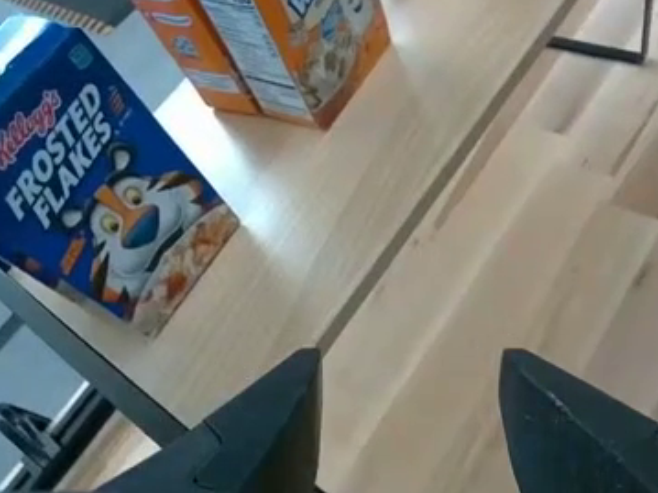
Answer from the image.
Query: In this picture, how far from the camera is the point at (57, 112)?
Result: Around 21.5 centimetres.
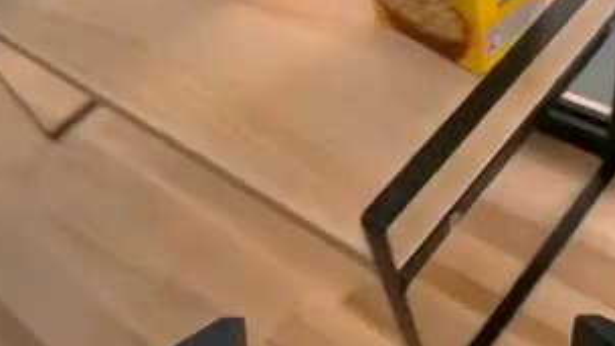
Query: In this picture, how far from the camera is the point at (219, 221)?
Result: Around 47.5 centimetres.
